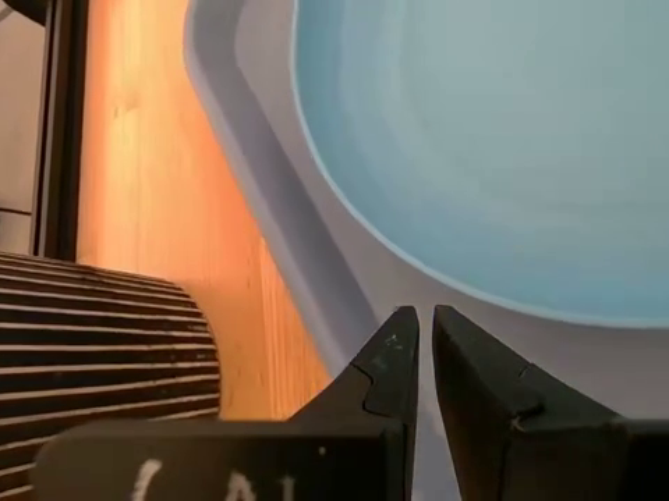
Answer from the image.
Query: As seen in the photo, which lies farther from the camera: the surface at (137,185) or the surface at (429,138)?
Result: the surface at (137,185)
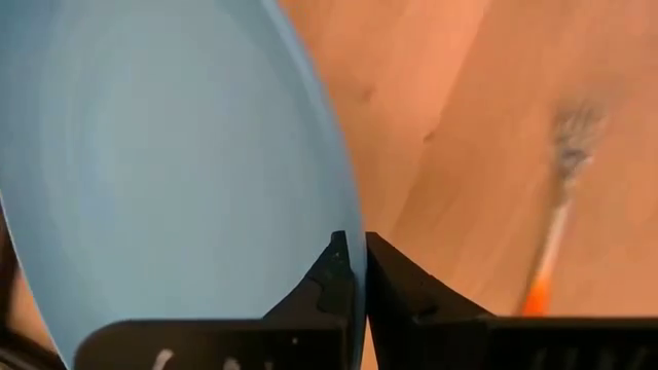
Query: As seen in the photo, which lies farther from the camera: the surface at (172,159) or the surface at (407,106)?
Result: the surface at (407,106)
